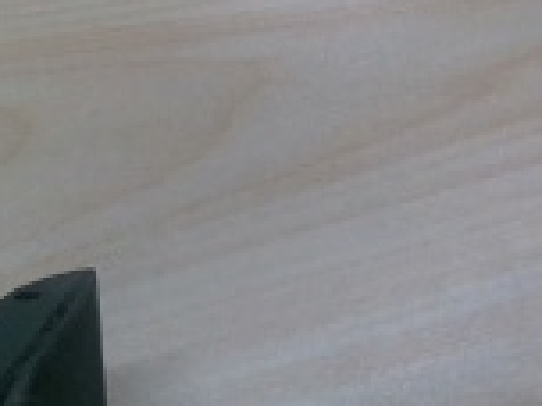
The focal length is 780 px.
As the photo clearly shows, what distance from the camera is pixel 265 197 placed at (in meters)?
0.132

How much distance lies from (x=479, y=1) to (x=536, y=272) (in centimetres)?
6.0

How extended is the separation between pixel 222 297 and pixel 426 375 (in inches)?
1.33

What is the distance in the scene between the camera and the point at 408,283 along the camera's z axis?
125 millimetres

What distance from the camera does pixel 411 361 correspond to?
0.117m

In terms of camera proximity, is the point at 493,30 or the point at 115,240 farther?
the point at 493,30

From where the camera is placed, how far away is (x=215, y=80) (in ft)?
0.474

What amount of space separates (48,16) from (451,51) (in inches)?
3.03

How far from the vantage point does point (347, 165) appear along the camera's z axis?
136mm

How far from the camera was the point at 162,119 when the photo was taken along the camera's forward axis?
0.458ft

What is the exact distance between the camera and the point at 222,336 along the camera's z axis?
118mm

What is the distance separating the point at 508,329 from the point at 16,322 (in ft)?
0.251

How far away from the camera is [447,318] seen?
0.121 m

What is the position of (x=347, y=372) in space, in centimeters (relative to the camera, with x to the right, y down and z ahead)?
(1.2, 2.6, 11.6)

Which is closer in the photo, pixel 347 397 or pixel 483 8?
pixel 347 397

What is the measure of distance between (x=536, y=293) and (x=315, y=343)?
1.47 inches

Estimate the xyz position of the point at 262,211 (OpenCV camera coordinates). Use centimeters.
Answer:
(-0.1, 0.2, 13.0)

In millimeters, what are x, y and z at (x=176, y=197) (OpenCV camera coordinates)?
(-16, -1, 131)

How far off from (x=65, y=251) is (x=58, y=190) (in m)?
0.012

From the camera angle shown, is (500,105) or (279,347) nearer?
(279,347)

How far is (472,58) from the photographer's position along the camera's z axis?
0.150 meters
